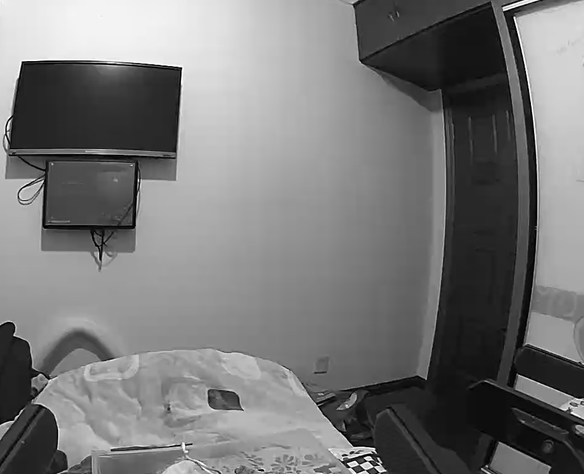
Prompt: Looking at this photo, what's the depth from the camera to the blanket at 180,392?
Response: 83 cm

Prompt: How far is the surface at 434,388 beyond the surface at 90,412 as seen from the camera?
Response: 162 cm

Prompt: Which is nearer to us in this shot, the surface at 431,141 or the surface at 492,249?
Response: The surface at 492,249

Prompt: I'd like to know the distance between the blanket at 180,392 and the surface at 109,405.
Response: 18 cm

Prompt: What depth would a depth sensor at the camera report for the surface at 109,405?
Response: 75 cm

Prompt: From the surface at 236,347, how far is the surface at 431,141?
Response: 186 cm

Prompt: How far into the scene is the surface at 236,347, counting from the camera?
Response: 180 cm

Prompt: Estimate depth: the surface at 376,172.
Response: 222 cm

